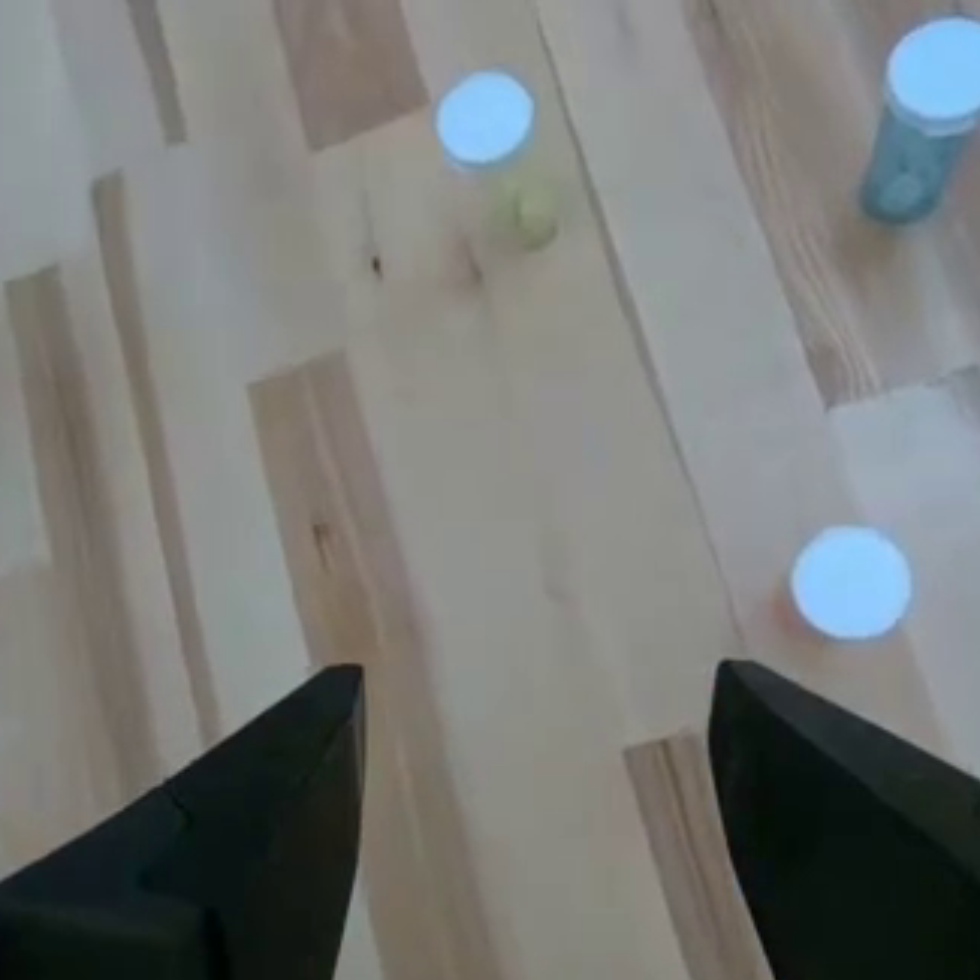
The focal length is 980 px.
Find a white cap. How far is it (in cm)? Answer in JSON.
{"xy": [848, 568], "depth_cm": 22.9}
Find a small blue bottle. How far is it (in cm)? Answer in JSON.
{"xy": [951, 55], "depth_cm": 23.8}
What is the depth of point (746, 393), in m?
0.301
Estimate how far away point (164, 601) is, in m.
0.342
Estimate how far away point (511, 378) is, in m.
0.321
